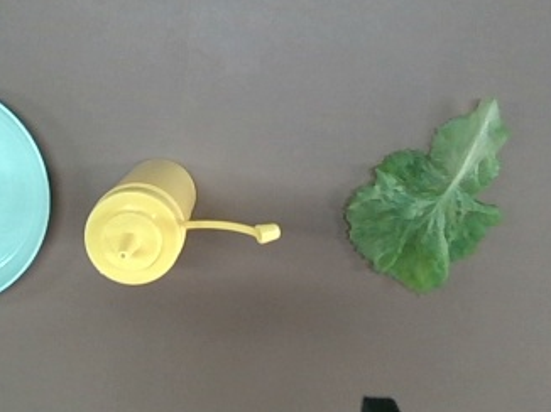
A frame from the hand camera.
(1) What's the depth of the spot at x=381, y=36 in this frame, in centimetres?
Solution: Roughly 55.5 cm from the viewpoint.
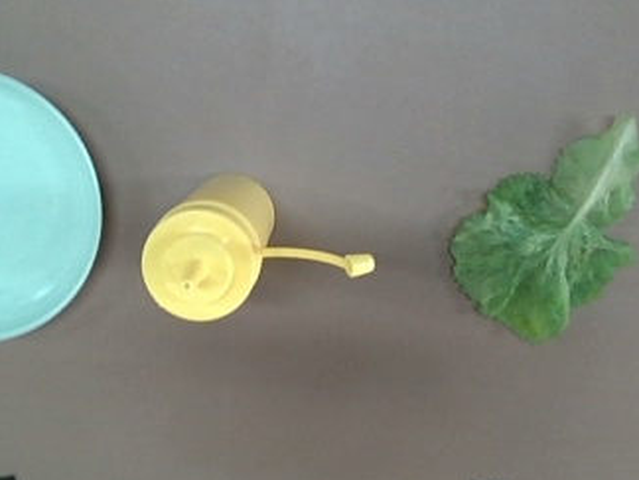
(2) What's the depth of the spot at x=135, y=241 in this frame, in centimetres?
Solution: Roughly 57.0 cm from the viewpoint.
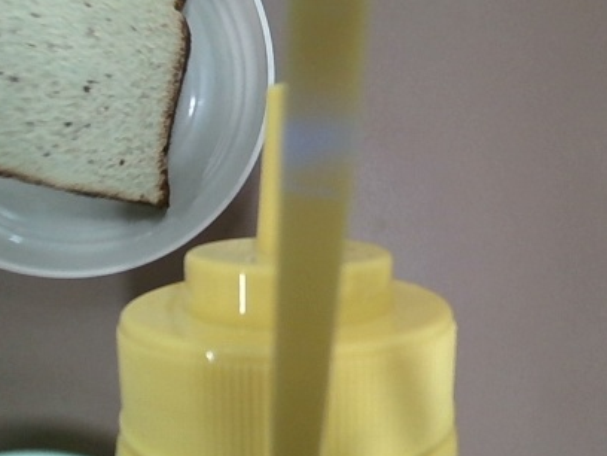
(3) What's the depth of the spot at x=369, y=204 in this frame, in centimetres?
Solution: Roughly 33.0 cm from the viewpoint.
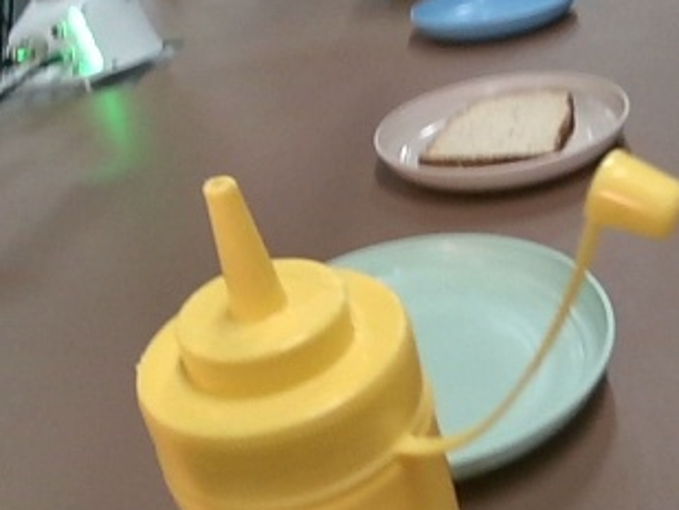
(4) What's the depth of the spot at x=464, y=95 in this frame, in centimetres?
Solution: Roughly 73.8 cm from the viewpoint.
